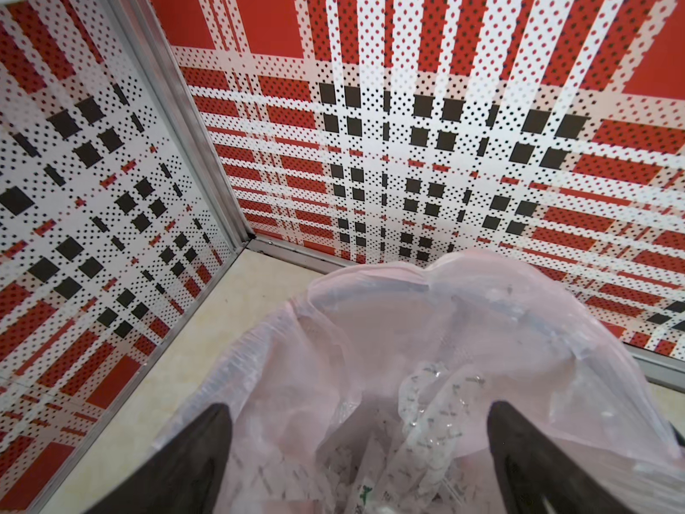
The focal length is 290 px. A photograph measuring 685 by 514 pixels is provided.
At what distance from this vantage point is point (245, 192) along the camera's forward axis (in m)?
0.52

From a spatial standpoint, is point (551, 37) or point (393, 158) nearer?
point (551, 37)

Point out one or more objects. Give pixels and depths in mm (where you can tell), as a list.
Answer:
- wrapper (431, 401): 212 mm
- pink bag (342, 320)

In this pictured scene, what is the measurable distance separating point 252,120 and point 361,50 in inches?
7.25

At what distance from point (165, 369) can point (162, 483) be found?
0.43 metres

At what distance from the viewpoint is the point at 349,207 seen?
45.1 centimetres

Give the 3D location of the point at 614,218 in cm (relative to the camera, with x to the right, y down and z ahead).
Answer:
(29.9, -4.0, 30.1)

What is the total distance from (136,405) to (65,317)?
0.451 feet

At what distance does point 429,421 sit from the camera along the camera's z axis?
216 millimetres

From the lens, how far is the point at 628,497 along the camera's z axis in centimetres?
11.1

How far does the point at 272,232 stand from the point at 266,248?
0.04m

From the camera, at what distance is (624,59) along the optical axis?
21.1 cm

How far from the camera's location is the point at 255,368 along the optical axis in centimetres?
13.1

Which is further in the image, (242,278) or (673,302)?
(242,278)

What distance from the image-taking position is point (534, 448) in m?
0.07

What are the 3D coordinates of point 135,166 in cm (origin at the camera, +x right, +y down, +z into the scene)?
(-27.1, -11.1, 39.4)

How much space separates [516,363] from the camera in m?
0.15

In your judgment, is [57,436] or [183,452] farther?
[57,436]
